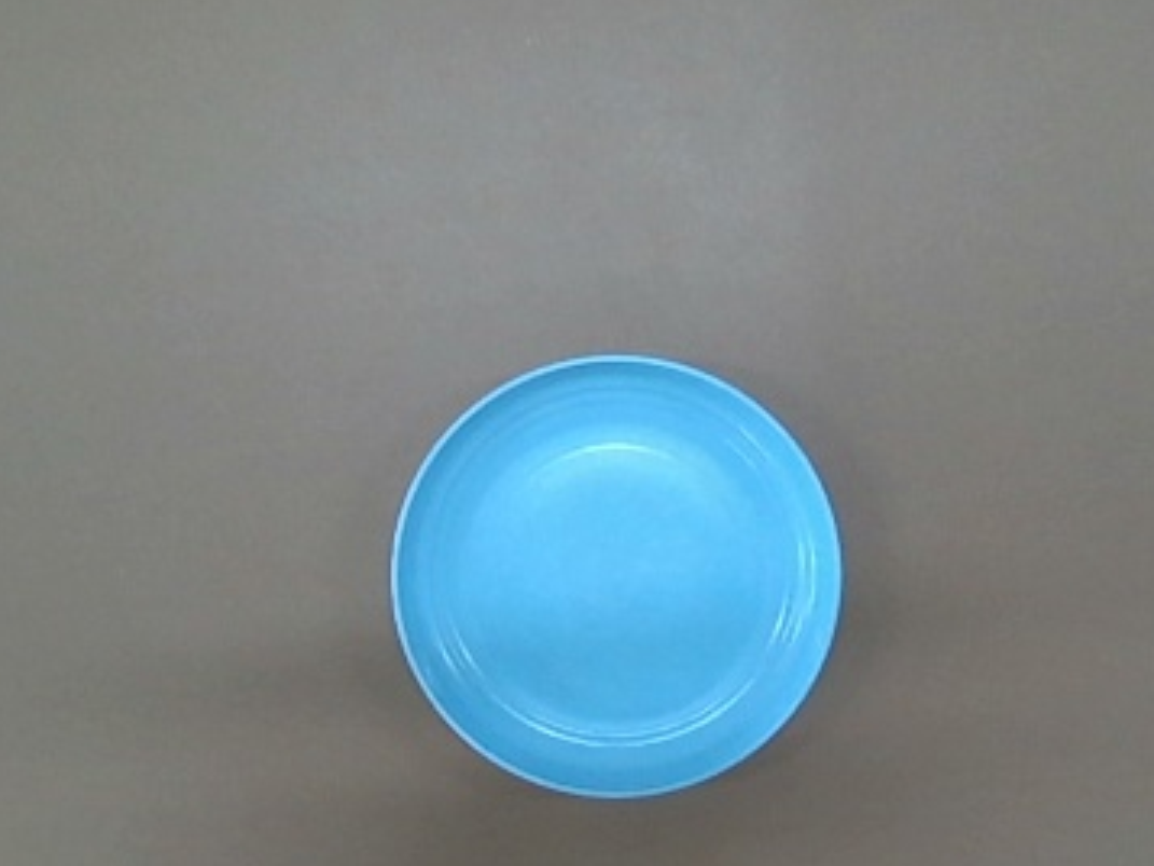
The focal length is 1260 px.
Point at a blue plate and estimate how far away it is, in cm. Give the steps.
Position in the image: (619, 534)
Edge pixels: (459, 734), (772, 421)
Size in pixels = √((772 - 459)² + (734 - 421)²) = 443 px
Real size ≈ 19.6 cm
Distance from the camera = focal length × real size / size in pixels = 1260 × 19.6 / 443 = 55.7 cm
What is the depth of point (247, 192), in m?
0.55
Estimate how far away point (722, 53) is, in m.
0.54
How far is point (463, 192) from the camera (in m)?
0.55
